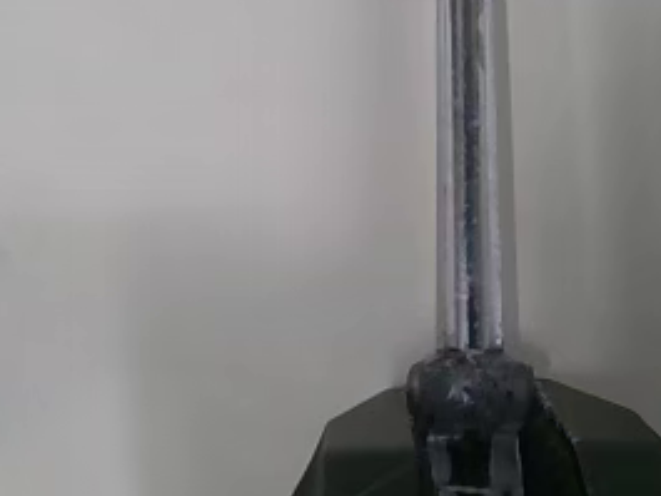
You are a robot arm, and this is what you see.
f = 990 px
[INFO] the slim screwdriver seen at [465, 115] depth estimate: 9.9 cm
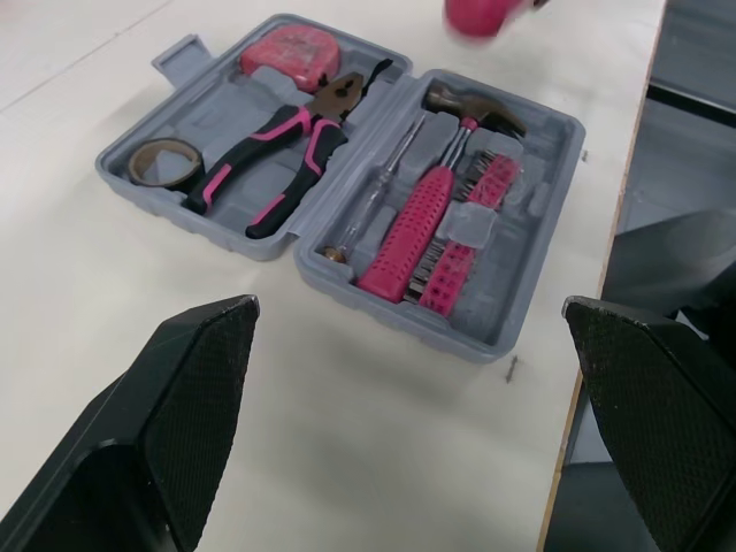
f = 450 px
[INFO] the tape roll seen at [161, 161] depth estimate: 26.1 cm
